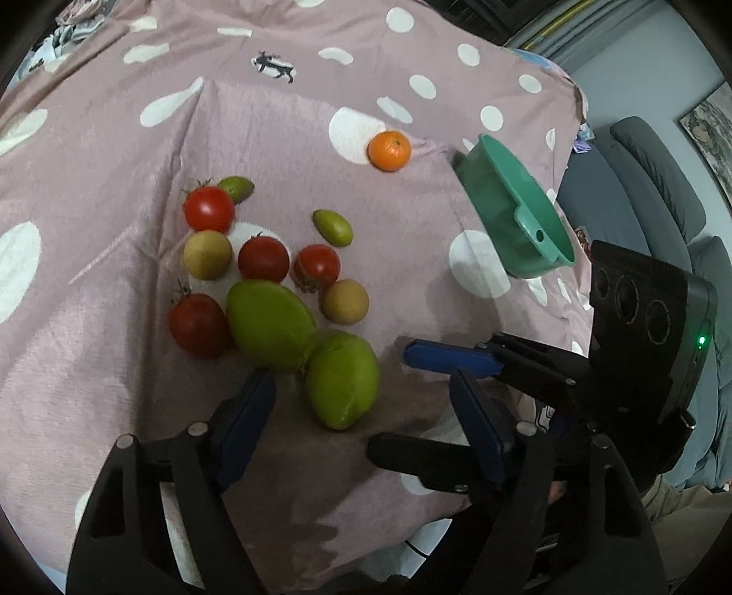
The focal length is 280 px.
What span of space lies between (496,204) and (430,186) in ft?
0.24

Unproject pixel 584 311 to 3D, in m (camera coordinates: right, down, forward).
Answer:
(0.553, 0.031, 0.555)

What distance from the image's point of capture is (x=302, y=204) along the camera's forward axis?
0.20m

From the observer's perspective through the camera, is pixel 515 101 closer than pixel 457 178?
No

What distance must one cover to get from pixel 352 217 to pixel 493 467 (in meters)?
0.20

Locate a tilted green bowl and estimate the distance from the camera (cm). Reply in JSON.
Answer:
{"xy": [513, 215], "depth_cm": 24.1}

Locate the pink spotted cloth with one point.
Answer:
(114, 151)

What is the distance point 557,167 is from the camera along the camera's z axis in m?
0.62

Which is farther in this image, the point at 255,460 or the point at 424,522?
the point at 424,522

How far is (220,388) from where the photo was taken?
0.12 m

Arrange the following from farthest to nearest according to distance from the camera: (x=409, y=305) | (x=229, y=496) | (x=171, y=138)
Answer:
(x=409, y=305) > (x=171, y=138) > (x=229, y=496)

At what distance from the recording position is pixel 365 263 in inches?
7.99

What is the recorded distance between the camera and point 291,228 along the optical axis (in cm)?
18.3

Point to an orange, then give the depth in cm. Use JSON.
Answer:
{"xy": [389, 150], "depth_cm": 24.9}

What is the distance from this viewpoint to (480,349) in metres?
0.16

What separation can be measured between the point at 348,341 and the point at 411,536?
0.14 metres

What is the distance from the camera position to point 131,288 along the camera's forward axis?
87mm

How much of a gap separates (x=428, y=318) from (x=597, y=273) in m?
0.12

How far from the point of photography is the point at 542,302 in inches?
13.90

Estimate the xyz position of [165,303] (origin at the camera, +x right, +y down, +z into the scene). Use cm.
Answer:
(-9.7, 0.2, 11.1)
